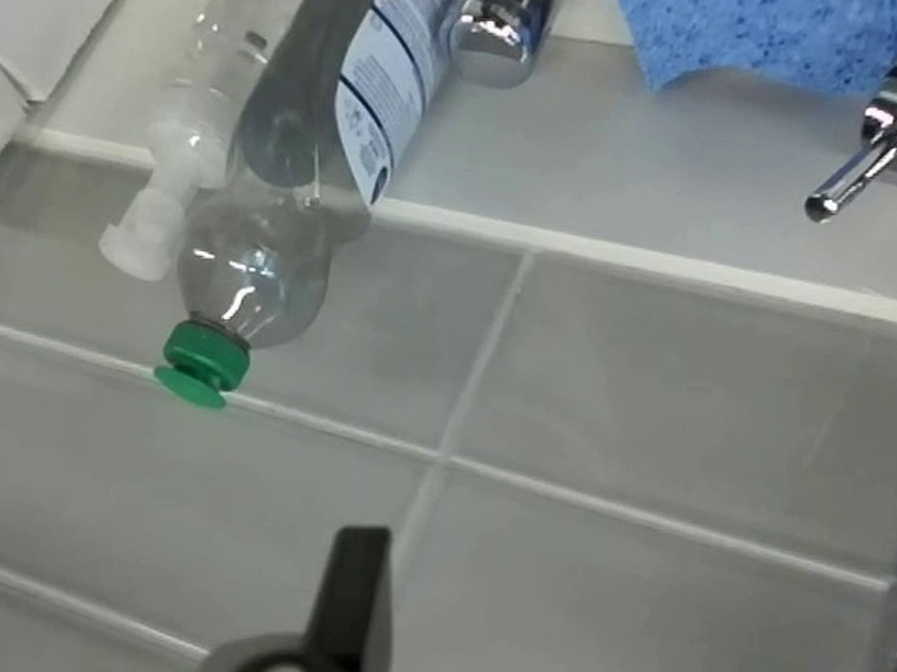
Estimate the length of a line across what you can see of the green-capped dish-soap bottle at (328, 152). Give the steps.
Actual size ≈ 6.1 cm
Edge pixels: (243, 109), (387, 183)
Apparent size = √((387 - 243)² + (183 - 109)²) = 162 px
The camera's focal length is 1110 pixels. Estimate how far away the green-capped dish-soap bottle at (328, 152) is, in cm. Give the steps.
Depth = focal length · actual size / apparent size = 1110 · 6.1 / 162 = 41.8 cm
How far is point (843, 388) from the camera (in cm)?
41.5
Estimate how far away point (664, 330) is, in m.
0.44
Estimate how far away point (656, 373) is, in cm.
43.4
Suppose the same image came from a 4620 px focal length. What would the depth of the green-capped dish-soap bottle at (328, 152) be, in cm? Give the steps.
Depth = focal length · actual size / apparent size = 4620 · 6.1 / 162 = 174.0 cm
